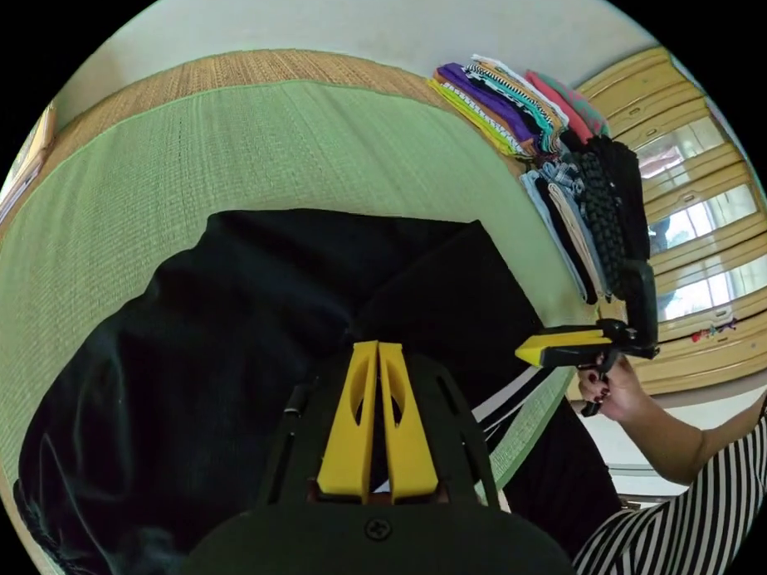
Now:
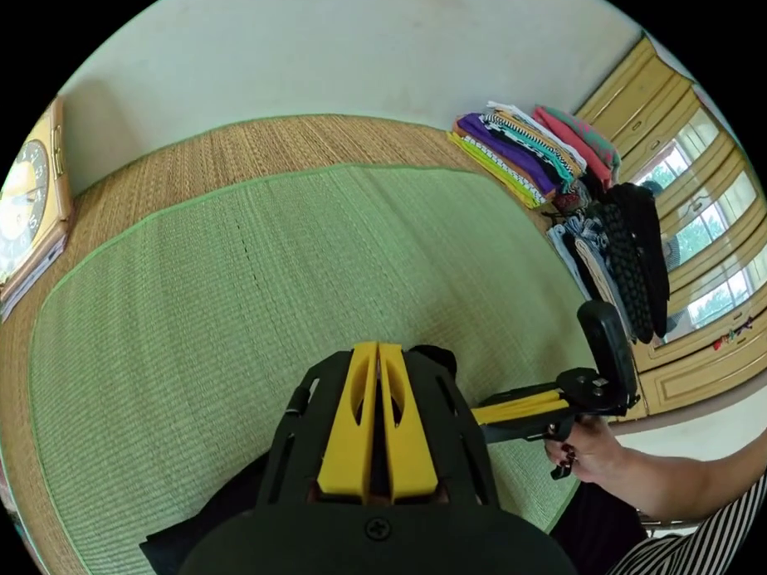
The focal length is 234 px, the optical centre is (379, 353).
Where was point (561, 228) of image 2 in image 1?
[535, 174]
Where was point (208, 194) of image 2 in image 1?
[164, 105]
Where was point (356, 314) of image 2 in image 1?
[267, 180]
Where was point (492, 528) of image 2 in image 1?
on the gripper
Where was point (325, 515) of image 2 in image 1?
on the gripper
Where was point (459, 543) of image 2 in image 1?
on the gripper
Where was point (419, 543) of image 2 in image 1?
on the gripper
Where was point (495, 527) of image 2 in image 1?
on the gripper
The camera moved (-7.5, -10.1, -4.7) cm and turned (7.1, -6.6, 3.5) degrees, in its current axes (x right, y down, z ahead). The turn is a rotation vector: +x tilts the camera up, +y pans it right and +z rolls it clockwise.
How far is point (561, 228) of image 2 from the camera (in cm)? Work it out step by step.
Match in image 1: (535, 174)
Lens distortion: too large to triangulate
Depth by eye ≈ 49.2 cm
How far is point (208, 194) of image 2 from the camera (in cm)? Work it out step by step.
Match in image 1: (164, 105)
Lens distortion: too large to triangulate
Depth by eye ≈ 24.5 cm
